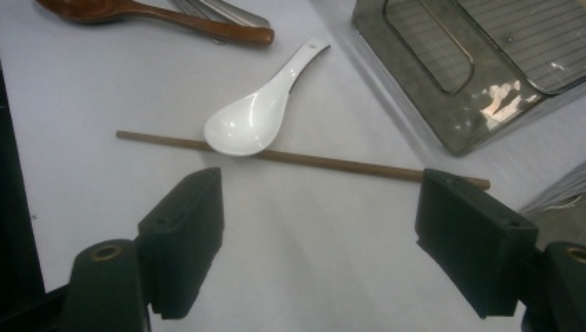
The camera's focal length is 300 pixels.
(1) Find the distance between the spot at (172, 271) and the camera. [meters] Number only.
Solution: 0.067
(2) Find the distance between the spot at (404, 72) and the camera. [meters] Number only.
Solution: 0.224
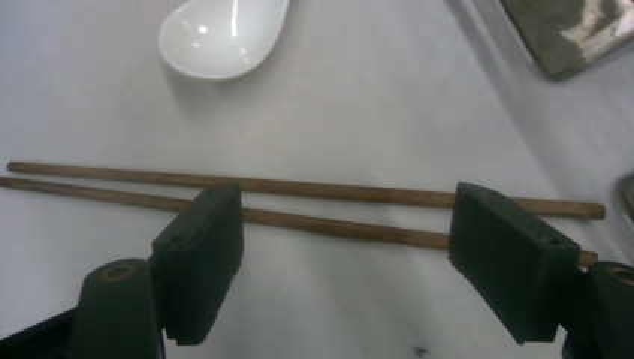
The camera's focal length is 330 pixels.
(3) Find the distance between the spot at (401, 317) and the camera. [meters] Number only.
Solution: 0.134
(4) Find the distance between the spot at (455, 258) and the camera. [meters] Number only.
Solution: 0.094
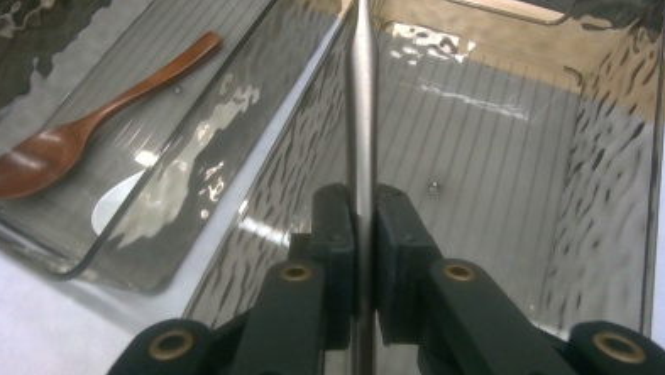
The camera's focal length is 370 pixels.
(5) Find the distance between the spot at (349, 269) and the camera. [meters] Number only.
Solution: 0.075
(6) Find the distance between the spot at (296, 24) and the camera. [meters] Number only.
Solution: 0.231
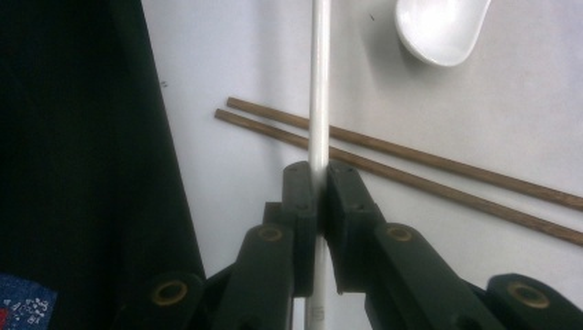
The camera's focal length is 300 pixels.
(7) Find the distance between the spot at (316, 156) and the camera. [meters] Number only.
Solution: 0.092
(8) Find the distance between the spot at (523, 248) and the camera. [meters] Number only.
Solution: 0.154
